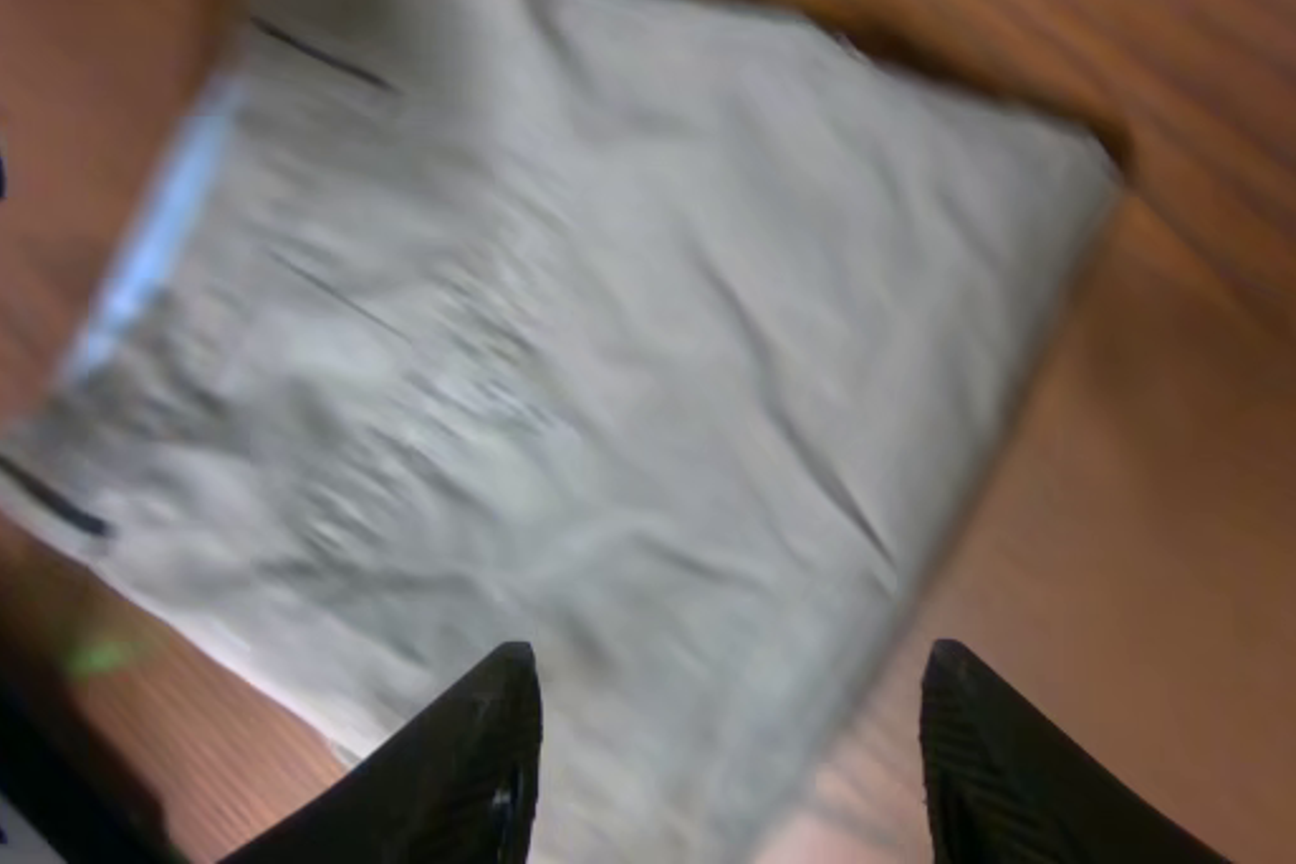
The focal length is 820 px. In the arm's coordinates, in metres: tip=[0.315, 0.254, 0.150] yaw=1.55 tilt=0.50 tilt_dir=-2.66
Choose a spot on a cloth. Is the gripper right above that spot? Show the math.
Cloth: pixel (552, 375)
Where the gripper would land: (864, 524)
Offset right in the picture ≈ -0.104 m
Offset up in the picture ≈ 0.046 m
Picture right, in the arm's axes = (cos(yaw), sin(yaw)) = (cos(1.55), sin(1.55)) = (0.021, 1.000)
Picture up, in the arm's axes = (-sin(yaw), cos(yaw)) = (-1.000, 0.021)
Move = offset right · picture right + offset up · picture up = -0.104 · (0.021, 1.000) + 0.046 · (-1.000, 0.021) = (-0.048, -0.103) m
Target = tip + move = (0.315, 0.254) + (-0.048, -0.103) = (0.267, 0.151) m
Length of the move = √((-0.048)² + (-0.103)²) = 0.114 m
Lined up (within 0.02 m)? 0.114 ≥ 0.02, so no
